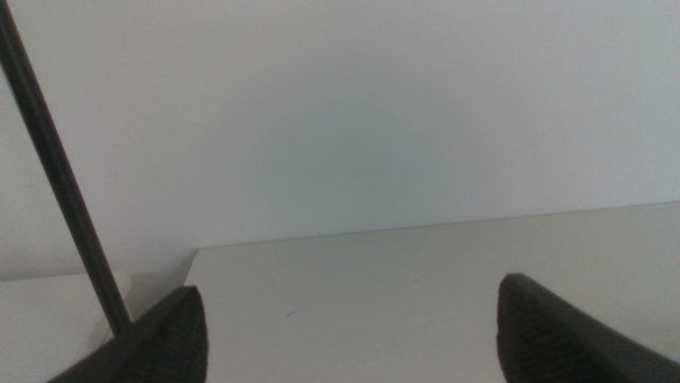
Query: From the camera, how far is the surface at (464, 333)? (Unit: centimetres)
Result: Around 50.4 cm.
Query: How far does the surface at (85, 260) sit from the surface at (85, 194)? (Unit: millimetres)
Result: Best guess: 267 mm.
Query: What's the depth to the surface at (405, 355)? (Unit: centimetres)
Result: It's about 48.4 cm away.
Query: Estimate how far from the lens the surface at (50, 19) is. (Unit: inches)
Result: Depth: 21.9 in.
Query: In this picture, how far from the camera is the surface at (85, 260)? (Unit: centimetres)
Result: Depth: 42.8 cm.
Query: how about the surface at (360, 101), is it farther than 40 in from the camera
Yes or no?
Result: no
